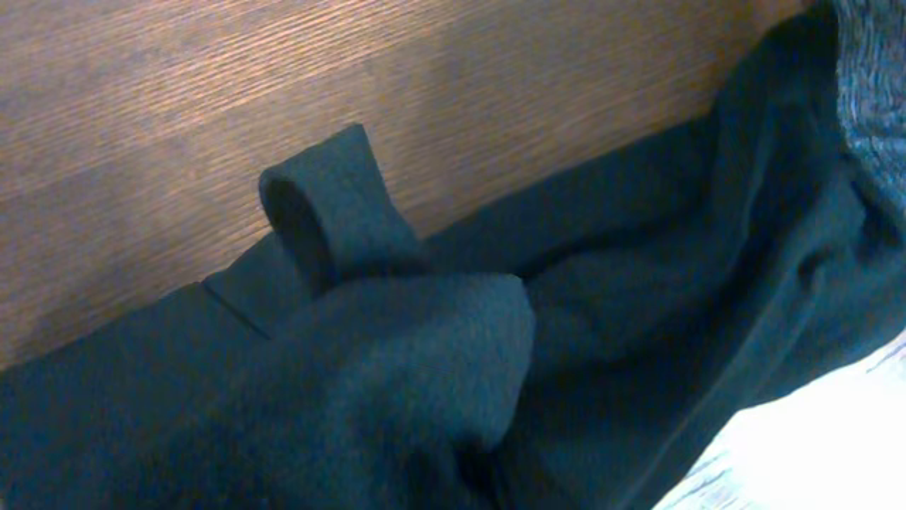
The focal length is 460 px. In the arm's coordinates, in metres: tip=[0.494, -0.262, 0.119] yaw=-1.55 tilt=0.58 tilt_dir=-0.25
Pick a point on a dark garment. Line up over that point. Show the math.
Dark garment: pixel (718, 231)
Where the gripper would land: (407, 352)
Offset right in the picture ≈ 0.147 m
Offset up in the picture ≈ 0.059 m
Picture right, in the arm's axes = (cos(yaw), sin(yaw)) = (cos(-1.55), sin(-1.55)) = (0.021, -1.000)
Picture up, in the arm's axes = (-sin(yaw), cos(yaw)) = (1.000, 0.021)
Move = offset right × picture right + offset up × picture up = 0.147 × (0.021, -1.000) + 0.059 × (1.000, 0.021) = (0.062, -0.146) m
Target = tip + move = (0.494, -0.262) + (0.062, -0.146) = (0.556, -0.408) m
Length of the move = √(0.062² + (-0.146)²) = 0.159 m
Already lined up (within 0.02 m)? 0.159 ≥ 0.02, so no
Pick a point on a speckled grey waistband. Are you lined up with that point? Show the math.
Speckled grey waistband: pixel (885, 82)
Where the gripper would land: (407, 352)
Offset right in the picture ≈ 0.222 m
Offset up in the picture ≈ 0.130 m
Picture right, in the arm's axes = (cos(yaw), sin(yaw)) = (cos(-1.55), sin(-1.55)) = (0.021, -1.000)
Picture up, in the arm's axes = (-sin(yaw), cos(yaw)) = (1.000, 0.021)
Move = offset right × picture right + offset up × picture up = 0.222 × (0.021, -1.000) + 0.130 × (1.000, 0.021) = (0.135, -0.219) m
Target = tip + move = (0.494, -0.262) + (0.135, -0.219) = (0.629, -0.481) m
Length of the move = √(0.135² + (-0.219)²) = 0.257 m
Lined up (within 0.02 m)? 0.257 ≥ 0.02, so no
